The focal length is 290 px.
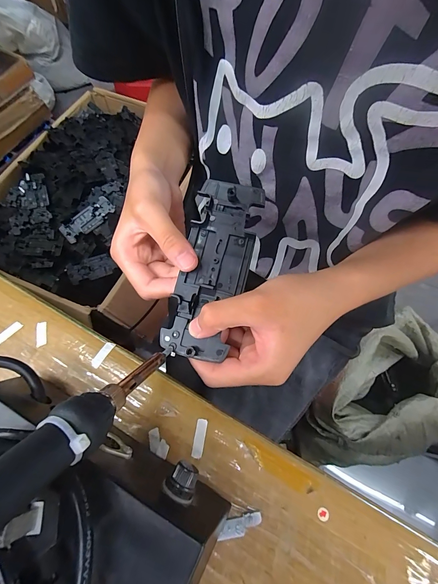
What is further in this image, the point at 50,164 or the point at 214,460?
the point at 50,164

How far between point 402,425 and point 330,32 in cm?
70.2

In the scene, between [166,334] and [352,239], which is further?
[352,239]

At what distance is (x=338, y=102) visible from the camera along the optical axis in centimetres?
19.9

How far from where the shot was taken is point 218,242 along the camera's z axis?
0.208 m

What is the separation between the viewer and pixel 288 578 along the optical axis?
152 mm

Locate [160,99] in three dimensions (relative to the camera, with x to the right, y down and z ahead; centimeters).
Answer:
(-6.4, -21.3, 31.2)

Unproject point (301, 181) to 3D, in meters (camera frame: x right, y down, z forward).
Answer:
(0.076, -0.102, 0.265)

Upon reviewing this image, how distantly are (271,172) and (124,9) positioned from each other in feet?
0.567

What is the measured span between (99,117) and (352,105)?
865 millimetres

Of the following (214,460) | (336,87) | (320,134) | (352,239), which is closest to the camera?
(214,460)

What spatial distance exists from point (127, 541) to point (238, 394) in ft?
0.891

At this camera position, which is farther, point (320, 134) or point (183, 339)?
point (320, 134)

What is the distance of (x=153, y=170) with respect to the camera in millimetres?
227

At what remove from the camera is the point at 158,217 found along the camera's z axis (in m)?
0.201

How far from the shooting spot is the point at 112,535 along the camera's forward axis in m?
0.114

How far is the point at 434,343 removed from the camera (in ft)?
2.466

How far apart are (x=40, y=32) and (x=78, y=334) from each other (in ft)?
5.756

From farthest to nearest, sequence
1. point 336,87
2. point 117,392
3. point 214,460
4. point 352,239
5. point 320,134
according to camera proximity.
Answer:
1. point 352,239
2. point 320,134
3. point 336,87
4. point 214,460
5. point 117,392

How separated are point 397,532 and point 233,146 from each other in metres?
0.296

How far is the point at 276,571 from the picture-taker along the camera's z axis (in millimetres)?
153

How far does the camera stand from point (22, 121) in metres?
0.766

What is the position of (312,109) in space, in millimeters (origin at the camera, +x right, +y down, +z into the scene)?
(68, -134, 210)
